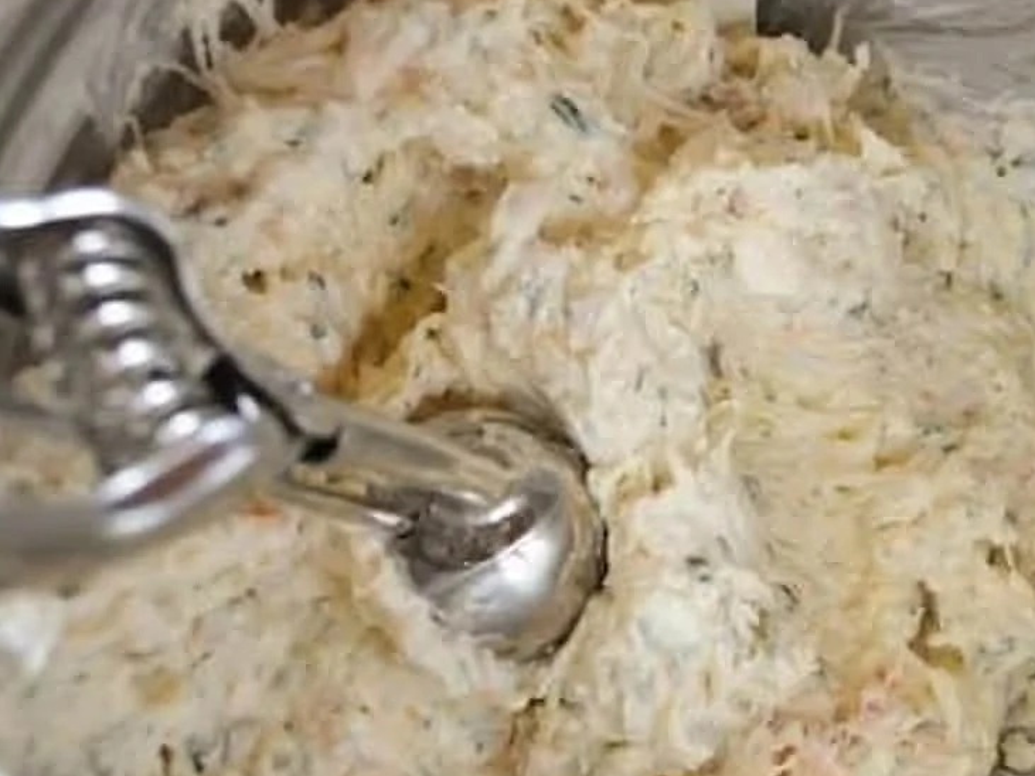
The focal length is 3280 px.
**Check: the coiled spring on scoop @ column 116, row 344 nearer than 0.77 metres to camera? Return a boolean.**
true

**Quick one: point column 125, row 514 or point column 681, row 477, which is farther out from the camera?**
point column 681, row 477

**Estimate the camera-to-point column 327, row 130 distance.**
0.514 metres

